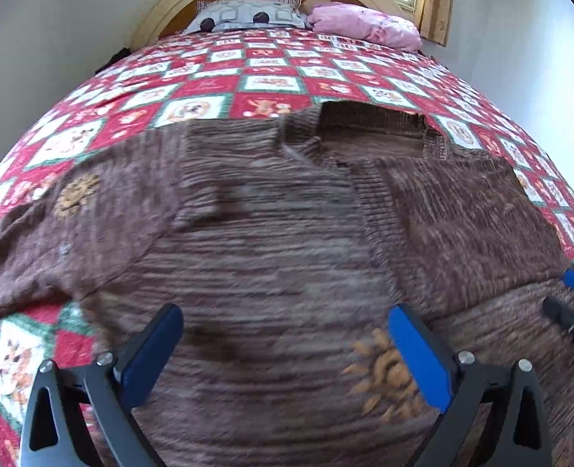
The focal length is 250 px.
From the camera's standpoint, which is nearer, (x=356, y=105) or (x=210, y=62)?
(x=356, y=105)

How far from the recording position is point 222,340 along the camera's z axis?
0.356 feet

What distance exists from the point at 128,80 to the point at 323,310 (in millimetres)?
634

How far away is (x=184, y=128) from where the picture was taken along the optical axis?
0.197m

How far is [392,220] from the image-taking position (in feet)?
0.508

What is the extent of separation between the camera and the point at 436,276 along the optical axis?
133 millimetres

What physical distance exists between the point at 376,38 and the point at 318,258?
1240 millimetres

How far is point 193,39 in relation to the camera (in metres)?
0.732

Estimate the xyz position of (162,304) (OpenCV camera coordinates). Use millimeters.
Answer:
(-66, 38, 116)

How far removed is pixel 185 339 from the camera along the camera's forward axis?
0.107 metres

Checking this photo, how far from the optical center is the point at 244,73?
13.35 inches

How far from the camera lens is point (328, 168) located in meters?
0.170

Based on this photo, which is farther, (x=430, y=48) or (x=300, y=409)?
(x=430, y=48)

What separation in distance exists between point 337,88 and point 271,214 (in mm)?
274

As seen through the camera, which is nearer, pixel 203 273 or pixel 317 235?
pixel 203 273

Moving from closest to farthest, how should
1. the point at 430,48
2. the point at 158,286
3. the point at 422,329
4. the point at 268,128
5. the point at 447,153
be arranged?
the point at 422,329 → the point at 158,286 → the point at 268,128 → the point at 447,153 → the point at 430,48

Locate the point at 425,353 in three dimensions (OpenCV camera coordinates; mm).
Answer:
(51, 43, 72)

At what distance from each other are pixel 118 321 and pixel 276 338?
87 millimetres

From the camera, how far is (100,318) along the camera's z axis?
0.102 metres

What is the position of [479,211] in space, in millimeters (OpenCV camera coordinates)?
(168, -19, 166)

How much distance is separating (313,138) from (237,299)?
5.77 inches

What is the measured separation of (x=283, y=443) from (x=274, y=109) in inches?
11.35

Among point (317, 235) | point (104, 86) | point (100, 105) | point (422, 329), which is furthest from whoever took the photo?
point (104, 86)
